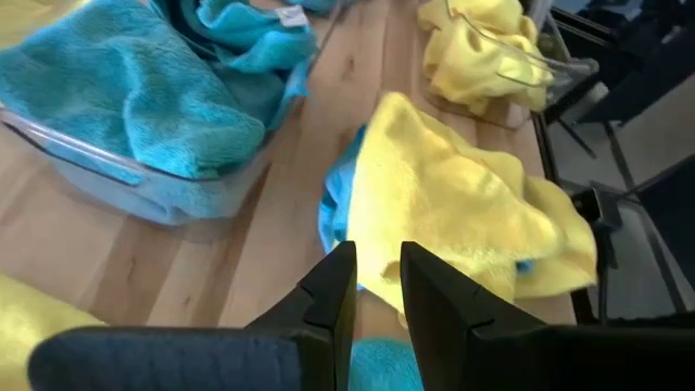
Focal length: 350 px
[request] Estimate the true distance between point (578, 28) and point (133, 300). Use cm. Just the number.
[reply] 79.9
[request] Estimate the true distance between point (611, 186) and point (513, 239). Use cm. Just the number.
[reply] 210.6
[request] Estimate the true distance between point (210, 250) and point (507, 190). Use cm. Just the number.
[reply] 23.9
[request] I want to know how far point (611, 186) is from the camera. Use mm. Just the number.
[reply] 1904
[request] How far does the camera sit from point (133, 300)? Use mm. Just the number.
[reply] 234
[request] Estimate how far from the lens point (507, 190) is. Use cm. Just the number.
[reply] 28.5
